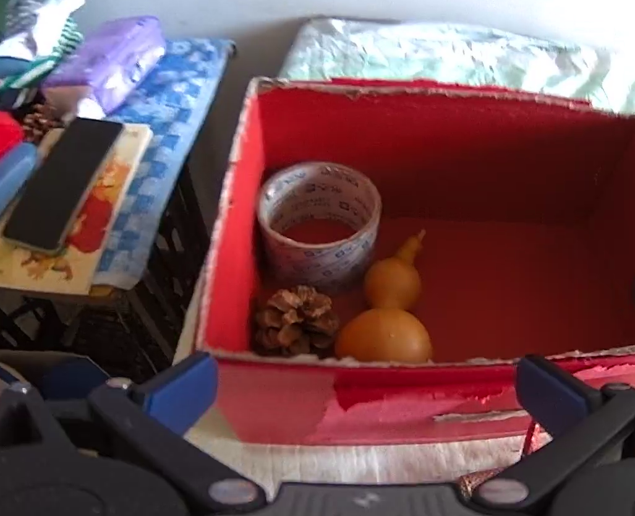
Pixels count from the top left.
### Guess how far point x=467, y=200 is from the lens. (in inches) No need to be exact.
14in

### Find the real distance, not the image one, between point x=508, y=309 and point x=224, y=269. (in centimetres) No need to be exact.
22cm

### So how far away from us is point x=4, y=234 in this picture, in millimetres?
372mm

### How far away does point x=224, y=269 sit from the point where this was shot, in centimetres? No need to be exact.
22cm

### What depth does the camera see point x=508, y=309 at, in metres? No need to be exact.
0.33m

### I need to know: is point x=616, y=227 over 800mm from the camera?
Nope

